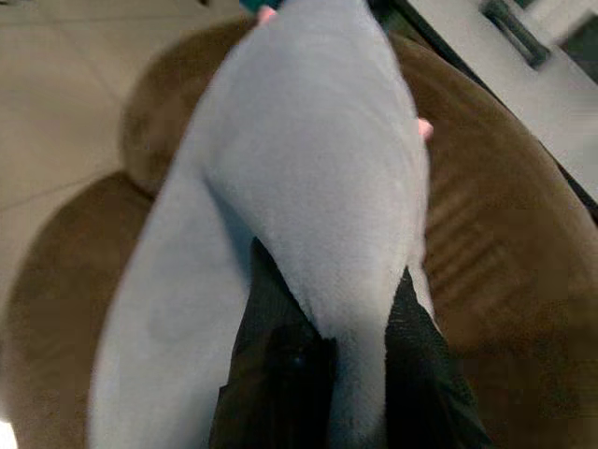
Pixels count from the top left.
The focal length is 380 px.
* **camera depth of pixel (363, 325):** 2.3 inches
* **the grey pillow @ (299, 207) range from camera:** 2.6 inches
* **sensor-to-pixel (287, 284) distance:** 2.5 inches
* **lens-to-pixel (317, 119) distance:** 3.1 inches
